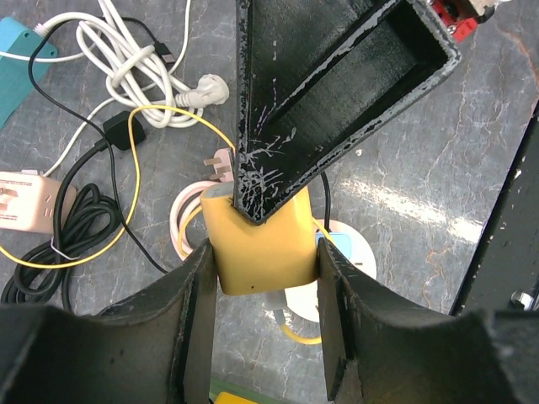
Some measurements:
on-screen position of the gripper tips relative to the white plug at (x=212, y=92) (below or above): below
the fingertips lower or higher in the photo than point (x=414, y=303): higher
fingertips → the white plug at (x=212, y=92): 244 millimeters
